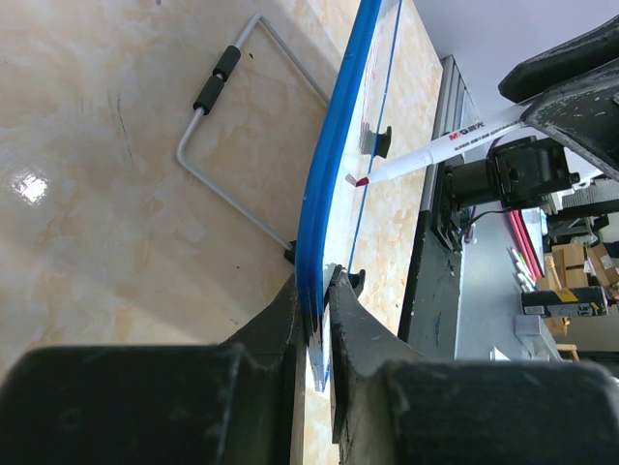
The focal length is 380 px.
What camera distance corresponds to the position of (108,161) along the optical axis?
18.3 centimetres

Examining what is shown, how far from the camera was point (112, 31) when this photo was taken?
0.195 m

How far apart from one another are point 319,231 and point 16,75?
0.515 feet

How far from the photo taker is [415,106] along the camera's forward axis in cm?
52.7

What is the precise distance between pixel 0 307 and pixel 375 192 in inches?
12.49

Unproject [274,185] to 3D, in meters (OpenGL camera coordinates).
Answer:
(-0.029, 0.034, -0.273)

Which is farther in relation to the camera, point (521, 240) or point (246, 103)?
point (521, 240)

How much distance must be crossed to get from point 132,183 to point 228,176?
0.208 ft

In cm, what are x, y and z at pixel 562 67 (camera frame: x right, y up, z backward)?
(10.0, 6.7, -15.1)

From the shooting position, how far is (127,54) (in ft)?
0.653

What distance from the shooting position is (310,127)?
31.9 centimetres

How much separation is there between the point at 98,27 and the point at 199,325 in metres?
0.163

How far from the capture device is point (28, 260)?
15.2 centimetres

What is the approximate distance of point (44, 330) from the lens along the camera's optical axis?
0.152m

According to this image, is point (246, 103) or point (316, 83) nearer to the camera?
point (246, 103)

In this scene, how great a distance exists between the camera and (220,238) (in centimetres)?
22.8

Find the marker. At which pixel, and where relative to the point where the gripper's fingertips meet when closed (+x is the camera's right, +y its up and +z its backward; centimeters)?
(445, 146), offset (5.7, 5.7, -1.6)

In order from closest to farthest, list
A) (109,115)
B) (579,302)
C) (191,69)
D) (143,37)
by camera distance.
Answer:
(109,115), (143,37), (191,69), (579,302)
